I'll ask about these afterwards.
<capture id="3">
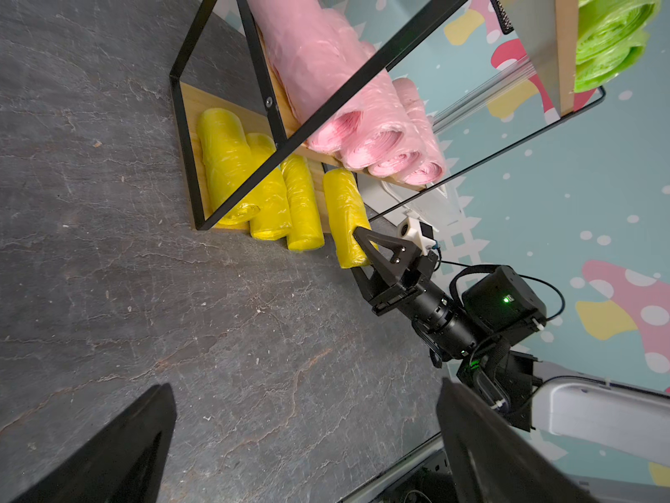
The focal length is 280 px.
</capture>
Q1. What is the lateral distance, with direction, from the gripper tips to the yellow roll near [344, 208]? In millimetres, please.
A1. That's 58mm right.

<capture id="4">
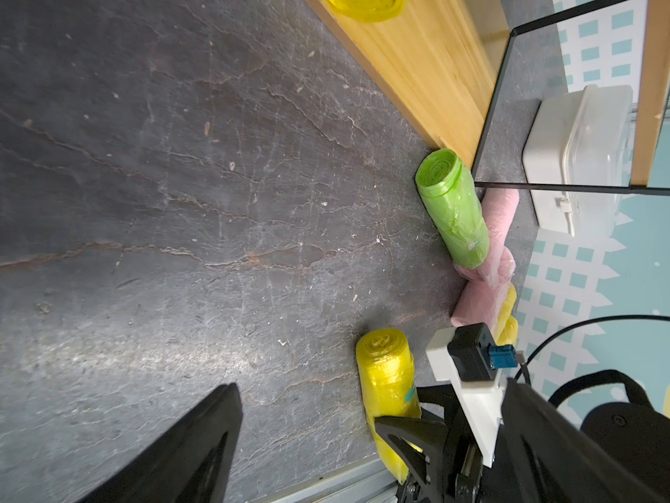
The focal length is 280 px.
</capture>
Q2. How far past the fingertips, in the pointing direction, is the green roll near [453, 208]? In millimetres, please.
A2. Approx. 201mm.

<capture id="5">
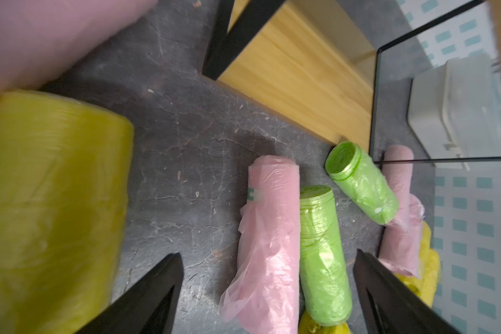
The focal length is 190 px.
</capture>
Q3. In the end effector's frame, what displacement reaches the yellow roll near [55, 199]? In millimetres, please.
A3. Roughly 96mm left, 33mm up and 7mm forward.

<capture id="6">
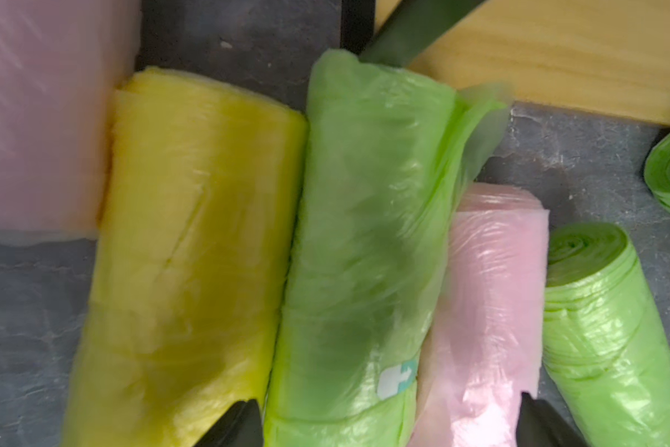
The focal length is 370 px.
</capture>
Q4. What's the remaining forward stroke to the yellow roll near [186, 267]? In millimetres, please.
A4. Roughly 23mm ahead of the tips.

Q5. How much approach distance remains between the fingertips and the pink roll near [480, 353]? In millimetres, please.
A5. Close to 37mm.

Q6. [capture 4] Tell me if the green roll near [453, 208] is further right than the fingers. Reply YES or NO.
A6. YES

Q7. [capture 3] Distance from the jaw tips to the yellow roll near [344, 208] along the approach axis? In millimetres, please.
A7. Around 293mm forward.

